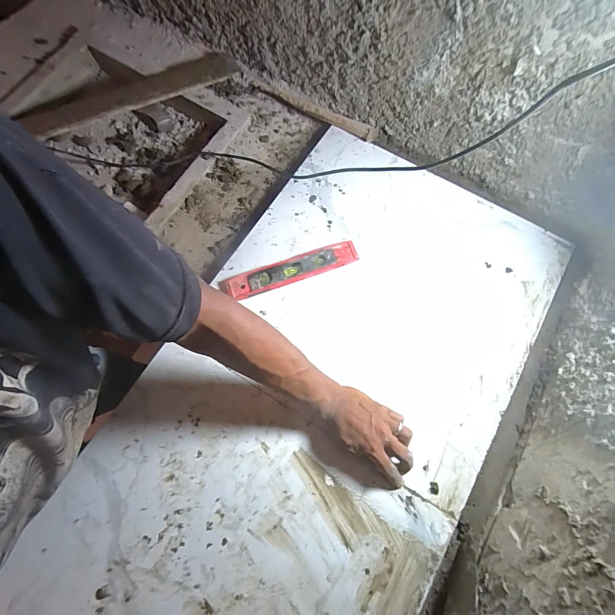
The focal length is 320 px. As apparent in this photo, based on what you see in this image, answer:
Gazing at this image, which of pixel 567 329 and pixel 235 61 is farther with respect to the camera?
pixel 235 61

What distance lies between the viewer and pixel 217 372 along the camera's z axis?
19.30 inches

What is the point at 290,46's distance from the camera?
58.3 centimetres

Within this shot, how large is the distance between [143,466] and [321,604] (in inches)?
11.85

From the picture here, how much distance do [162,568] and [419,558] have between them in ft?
1.12

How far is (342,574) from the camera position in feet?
1.37

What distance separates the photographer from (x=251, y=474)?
0.45m

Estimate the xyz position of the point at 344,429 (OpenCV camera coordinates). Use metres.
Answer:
(0.051, 0.166, 0.435)

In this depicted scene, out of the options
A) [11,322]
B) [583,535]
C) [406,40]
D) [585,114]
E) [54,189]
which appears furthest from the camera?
[406,40]

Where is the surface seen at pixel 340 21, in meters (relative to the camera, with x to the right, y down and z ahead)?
(0.052, -0.450, 0.501)

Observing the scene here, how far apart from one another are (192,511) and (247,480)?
0.270 feet

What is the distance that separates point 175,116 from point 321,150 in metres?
0.36

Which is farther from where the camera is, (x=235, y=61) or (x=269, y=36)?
(x=235, y=61)

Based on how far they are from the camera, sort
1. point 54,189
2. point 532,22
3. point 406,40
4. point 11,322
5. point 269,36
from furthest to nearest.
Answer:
1. point 269,36
2. point 406,40
3. point 532,22
4. point 11,322
5. point 54,189

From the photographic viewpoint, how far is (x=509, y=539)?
38.7 centimetres

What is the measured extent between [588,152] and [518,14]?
21.3 centimetres

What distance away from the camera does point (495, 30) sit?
0.41 m

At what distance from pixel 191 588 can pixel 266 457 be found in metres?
0.18

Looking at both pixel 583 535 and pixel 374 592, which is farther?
pixel 374 592

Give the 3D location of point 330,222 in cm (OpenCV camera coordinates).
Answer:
(4.0, -15.2, 57.0)

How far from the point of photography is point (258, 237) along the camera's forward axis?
1.832 feet

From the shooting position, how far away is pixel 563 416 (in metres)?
0.41

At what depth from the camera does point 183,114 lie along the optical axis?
2.317 feet
